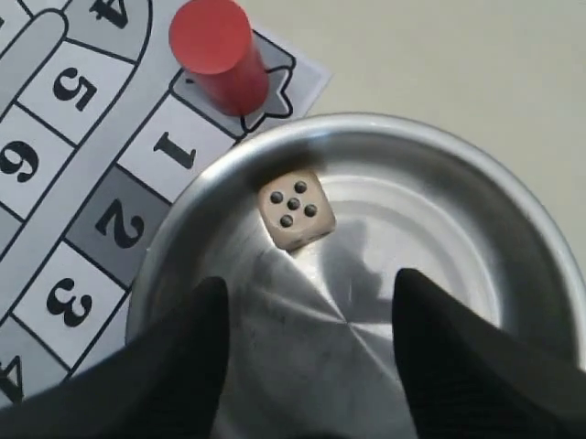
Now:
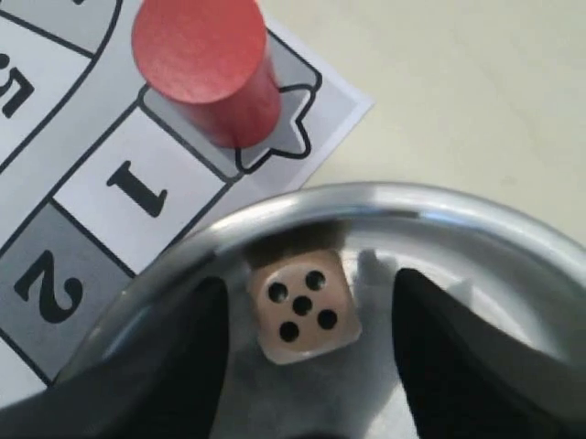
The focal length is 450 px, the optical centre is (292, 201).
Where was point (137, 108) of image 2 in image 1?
[169, 95]
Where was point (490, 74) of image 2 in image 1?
[414, 44]
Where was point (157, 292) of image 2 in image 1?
[197, 197]
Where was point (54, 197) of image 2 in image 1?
[118, 162]
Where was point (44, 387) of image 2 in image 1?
[123, 292]
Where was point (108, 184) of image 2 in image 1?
[154, 149]
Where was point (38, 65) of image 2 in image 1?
[98, 73]
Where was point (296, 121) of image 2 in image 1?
[280, 92]
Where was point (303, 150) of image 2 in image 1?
[287, 111]
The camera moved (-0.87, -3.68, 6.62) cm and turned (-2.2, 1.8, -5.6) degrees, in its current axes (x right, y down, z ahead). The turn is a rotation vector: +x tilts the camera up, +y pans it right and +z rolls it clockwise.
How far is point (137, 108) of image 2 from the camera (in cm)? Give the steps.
Same point in image 1: (169, 95)
Lens distortion: small
Corrected for the turn = (169, 95) rotated by (2.2, -1.8, 5.6) degrees = (164, 63)
Shift in y = 63 - 108 = -45 px
Pixels from centre = 63 - 201 = -138 px
Depth = (focal length · move down - pixels from centre · move ahead) / shift = (450 · (-3.68) - (-138) · 6.62) / (-45) = (-1656 - (-913.56)) / (-45) = -742.44 / (-45) = 16.5 cm
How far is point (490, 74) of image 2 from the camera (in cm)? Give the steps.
Same point in image 1: (414, 44)
Lens distortion: small
Corrected for the turn = (414, 44) rotated by (2.2, -1.8, 5.6) degrees = (416, 38)
Shift in x = 416 - 490 = -74 px
Pixels from centre = 416 - 292 = 124 px
Depth = (focal length · move right - pixels from centre · move ahead) / shift = (450 · (-0.87) - 124 · 6.62) / (-74) = (-391.5 - 820.88) / (-74) = -1212.38 / (-74) = 16.4 cm
